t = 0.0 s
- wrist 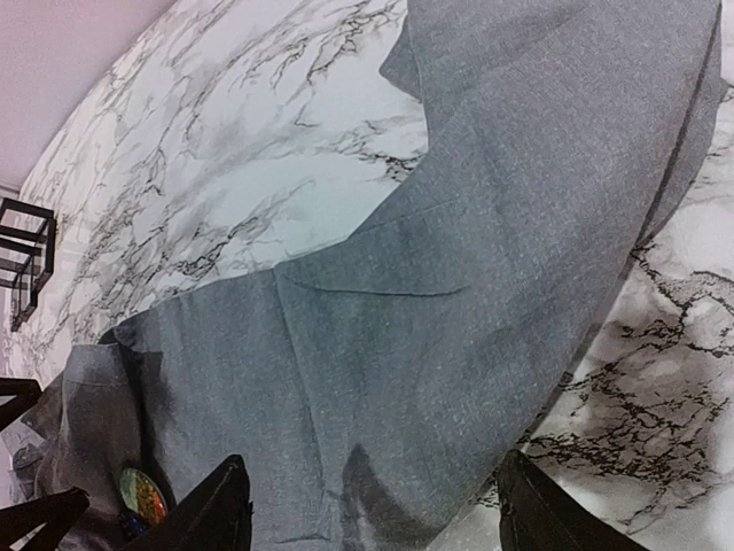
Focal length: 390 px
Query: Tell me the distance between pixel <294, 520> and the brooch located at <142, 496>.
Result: 11.6 cm.
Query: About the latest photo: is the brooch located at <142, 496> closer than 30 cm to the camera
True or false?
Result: True.
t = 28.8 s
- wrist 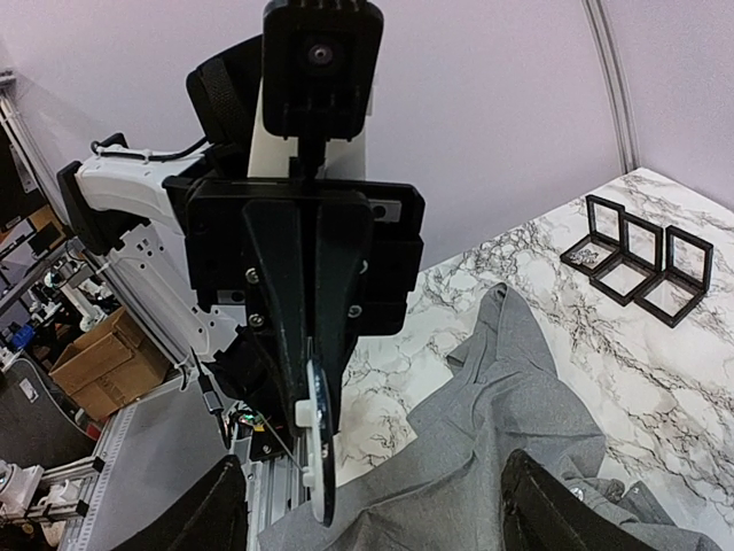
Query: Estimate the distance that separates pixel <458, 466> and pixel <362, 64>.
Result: 34.7 cm.
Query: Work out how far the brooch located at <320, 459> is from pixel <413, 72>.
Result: 59.6 cm.
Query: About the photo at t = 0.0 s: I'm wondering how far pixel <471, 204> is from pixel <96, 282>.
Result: 29.6 cm.
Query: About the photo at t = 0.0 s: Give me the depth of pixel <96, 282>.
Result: 26.6 cm.
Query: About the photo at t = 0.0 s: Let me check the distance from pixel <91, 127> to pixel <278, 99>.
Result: 32.1 cm.
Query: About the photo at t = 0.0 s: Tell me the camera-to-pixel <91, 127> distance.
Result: 35.0 cm.
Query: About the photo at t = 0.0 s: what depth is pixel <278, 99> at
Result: 19.2 cm.
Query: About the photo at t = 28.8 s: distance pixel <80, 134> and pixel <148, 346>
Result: 47.3 cm.
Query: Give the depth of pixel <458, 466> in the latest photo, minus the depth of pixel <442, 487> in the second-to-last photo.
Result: 24.1 cm.
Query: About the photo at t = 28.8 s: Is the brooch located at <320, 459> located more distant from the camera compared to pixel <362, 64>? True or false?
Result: False.
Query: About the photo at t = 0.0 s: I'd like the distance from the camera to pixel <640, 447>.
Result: 9.4 cm.
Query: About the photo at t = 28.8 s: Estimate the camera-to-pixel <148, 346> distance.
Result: 77.1 cm.
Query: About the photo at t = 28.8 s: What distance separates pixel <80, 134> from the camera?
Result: 52.2 cm.
